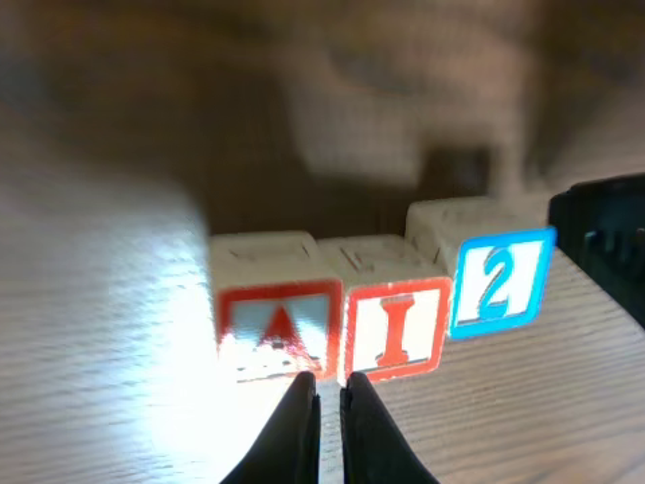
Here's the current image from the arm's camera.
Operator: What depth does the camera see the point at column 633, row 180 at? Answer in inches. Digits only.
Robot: 4.0
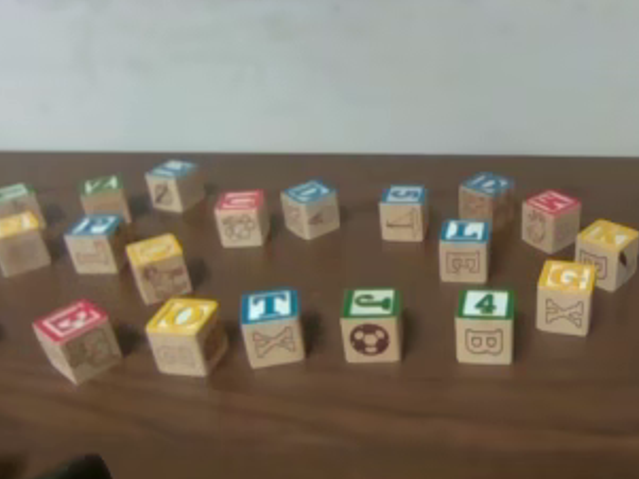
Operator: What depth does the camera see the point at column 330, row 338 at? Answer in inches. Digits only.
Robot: 15.8
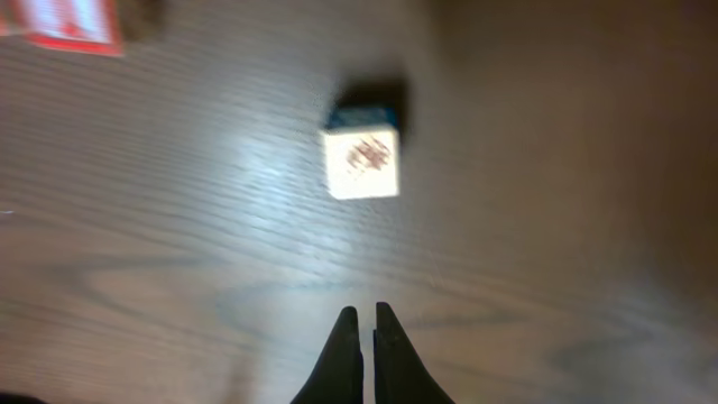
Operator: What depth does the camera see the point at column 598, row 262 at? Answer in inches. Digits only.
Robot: 8.2
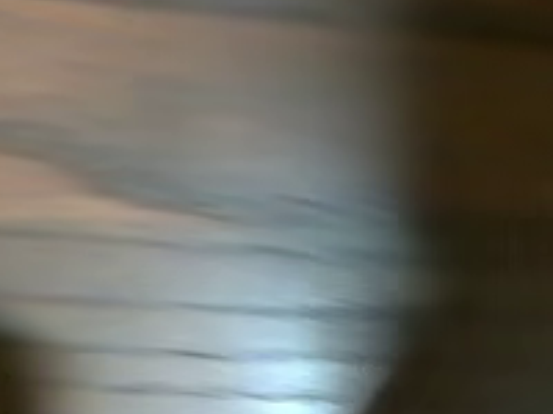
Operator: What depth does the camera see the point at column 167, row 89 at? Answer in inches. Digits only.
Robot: 3.6
